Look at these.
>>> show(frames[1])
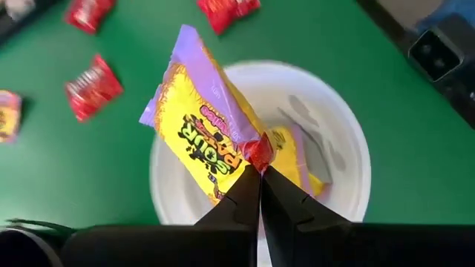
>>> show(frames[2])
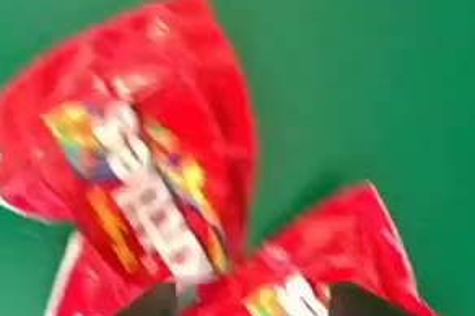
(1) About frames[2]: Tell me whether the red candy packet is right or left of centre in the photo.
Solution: left
